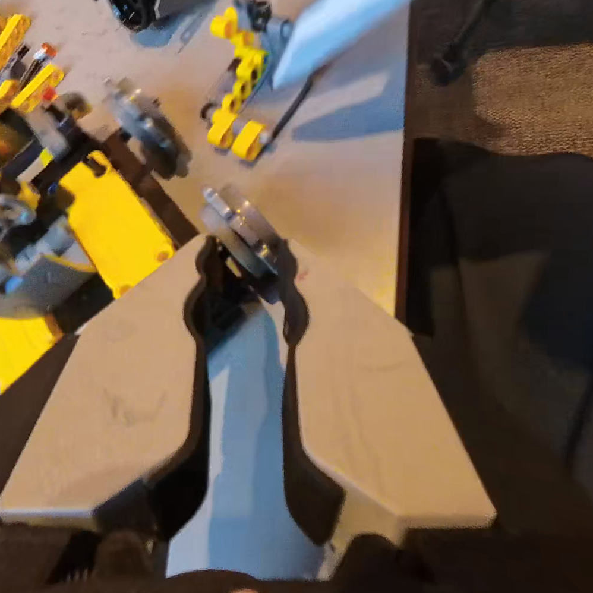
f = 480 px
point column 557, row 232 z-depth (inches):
9.8
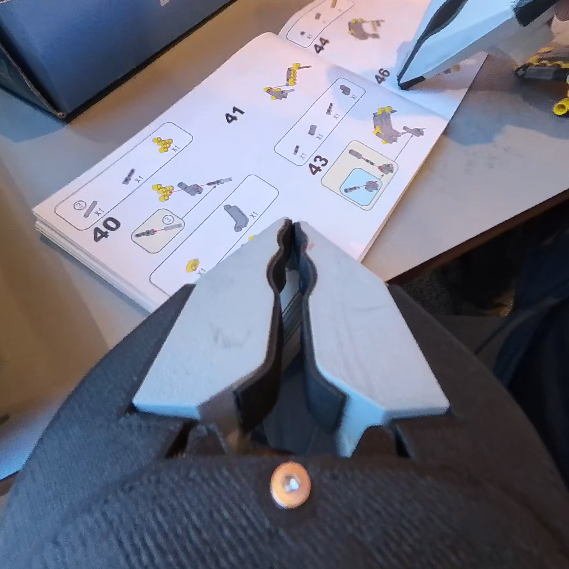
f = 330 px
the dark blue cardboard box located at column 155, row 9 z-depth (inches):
6.9
